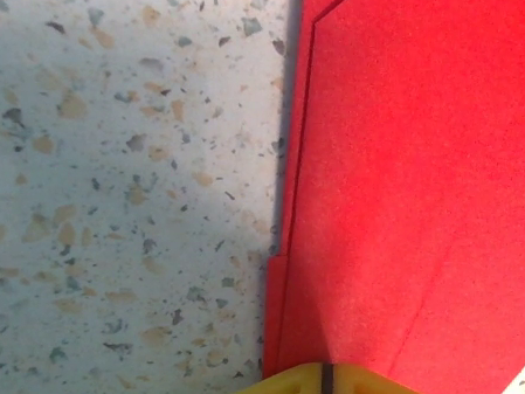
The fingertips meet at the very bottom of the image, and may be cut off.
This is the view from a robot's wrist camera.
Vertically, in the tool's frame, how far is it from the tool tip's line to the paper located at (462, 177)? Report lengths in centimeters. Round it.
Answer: up 4 centimeters
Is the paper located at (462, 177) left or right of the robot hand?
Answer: right
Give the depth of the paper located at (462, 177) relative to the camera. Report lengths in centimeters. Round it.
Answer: 10 centimeters
